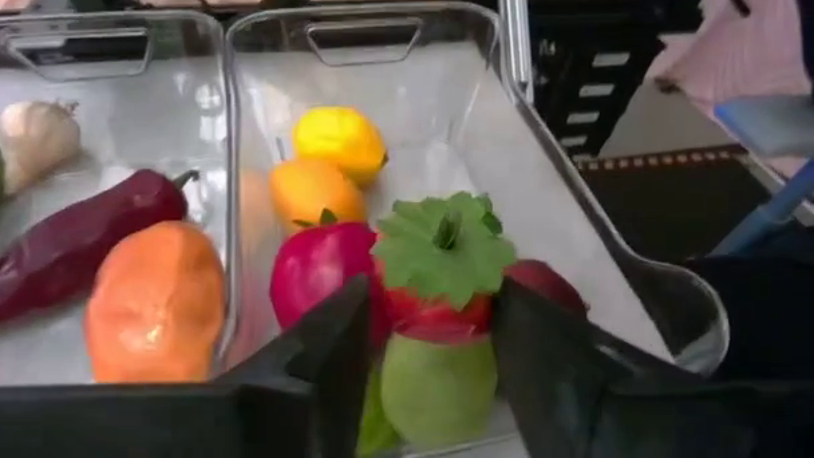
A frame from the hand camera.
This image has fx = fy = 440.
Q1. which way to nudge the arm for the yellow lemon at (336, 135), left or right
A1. Left.

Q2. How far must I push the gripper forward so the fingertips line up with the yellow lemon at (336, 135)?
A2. 183 mm.

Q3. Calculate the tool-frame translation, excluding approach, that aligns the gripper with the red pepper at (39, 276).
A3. 193 mm left, then 48 mm down.

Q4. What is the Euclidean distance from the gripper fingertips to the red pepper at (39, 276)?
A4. 224 mm.

